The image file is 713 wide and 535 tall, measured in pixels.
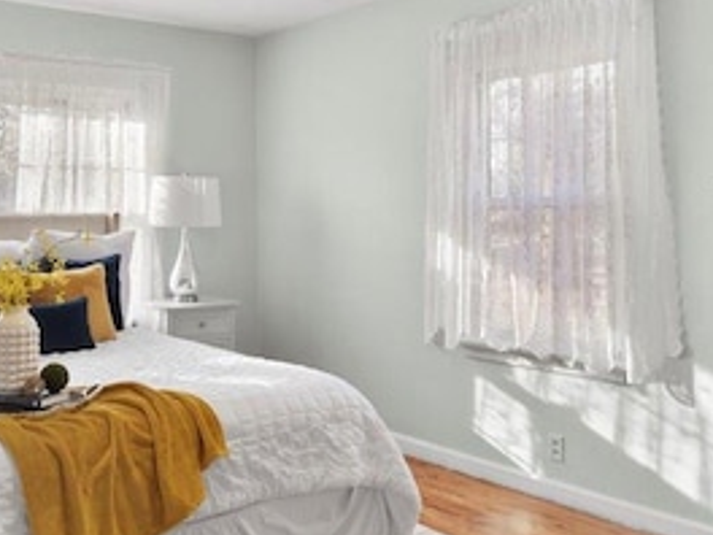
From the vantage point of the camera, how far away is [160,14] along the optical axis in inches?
202

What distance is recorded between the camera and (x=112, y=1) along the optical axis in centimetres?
478

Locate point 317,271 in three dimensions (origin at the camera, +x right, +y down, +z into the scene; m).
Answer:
(-0.26, 0.02, 5.47)

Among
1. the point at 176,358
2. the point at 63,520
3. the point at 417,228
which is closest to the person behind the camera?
the point at 63,520

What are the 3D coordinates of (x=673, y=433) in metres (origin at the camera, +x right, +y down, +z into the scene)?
(1.29, 0.68, 3.85)

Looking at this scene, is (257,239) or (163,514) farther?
(257,239)

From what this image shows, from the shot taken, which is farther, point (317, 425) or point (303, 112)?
point (303, 112)

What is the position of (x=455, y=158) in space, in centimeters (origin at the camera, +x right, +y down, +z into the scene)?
(48, -56, 451)

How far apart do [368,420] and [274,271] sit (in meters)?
2.59

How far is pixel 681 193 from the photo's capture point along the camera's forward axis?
149 inches

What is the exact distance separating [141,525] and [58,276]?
5.52ft

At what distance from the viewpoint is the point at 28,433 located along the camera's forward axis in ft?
8.09

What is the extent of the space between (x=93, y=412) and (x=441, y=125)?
8.43 ft

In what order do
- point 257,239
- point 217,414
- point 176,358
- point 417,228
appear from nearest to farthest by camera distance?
1. point 217,414
2. point 176,358
3. point 417,228
4. point 257,239

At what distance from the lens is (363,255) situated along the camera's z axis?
5155mm

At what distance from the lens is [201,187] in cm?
502

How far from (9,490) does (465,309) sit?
2667mm

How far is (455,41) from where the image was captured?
451cm

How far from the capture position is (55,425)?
8.41 feet

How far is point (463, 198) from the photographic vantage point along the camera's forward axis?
4493 millimetres

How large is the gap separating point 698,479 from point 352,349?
6.80 feet

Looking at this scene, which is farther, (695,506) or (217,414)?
(695,506)

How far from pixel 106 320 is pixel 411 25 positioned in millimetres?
2311
